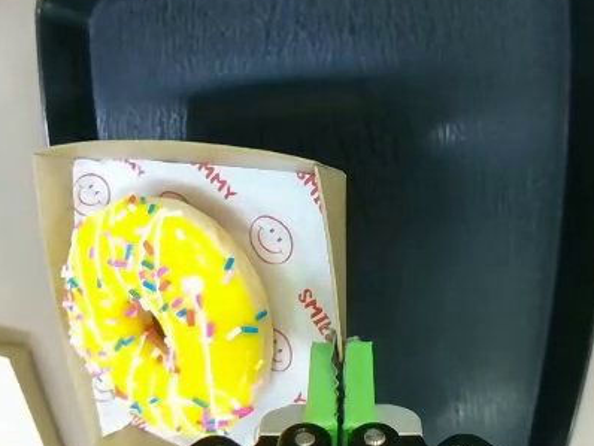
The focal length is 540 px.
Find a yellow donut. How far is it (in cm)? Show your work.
Position in the image: (166, 302)
Edge pixels: (85, 221), (252, 399)
Size in pixels = √((252 − 85)² + (399 − 221)²) = 244 px
Actual size ≈ 8.0 cm
Depth = focal length × actual size ÷ size in pixels = 540 × 8.0 ÷ 244 = 17.7 cm
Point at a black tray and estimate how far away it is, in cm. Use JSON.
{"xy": [444, 67], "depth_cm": 25.1}
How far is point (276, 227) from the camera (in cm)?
15.9
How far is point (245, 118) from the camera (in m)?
0.267
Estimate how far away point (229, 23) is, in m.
0.253
